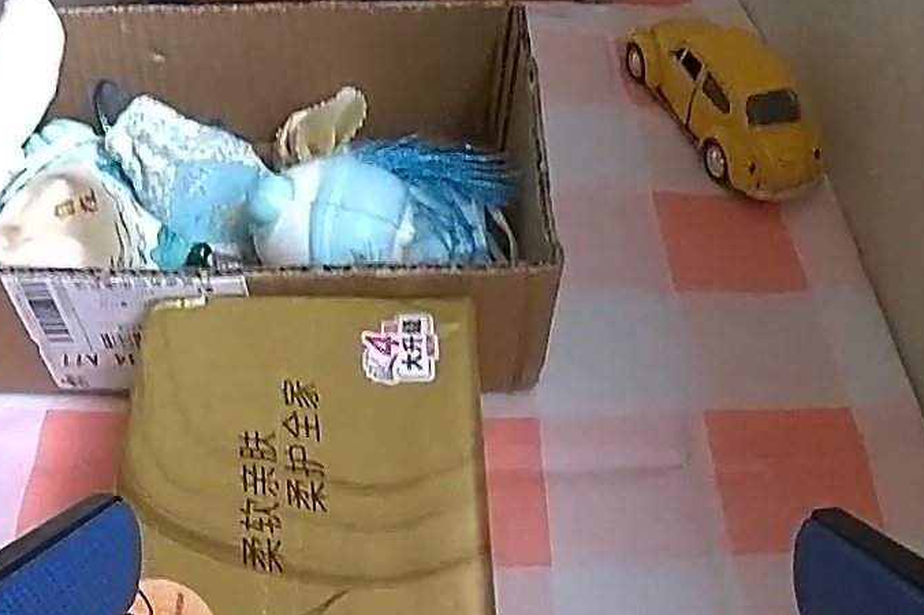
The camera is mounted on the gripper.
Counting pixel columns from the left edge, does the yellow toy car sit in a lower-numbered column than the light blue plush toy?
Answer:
no
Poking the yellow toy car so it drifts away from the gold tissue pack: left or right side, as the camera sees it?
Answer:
left
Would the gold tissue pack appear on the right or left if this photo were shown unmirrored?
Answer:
left
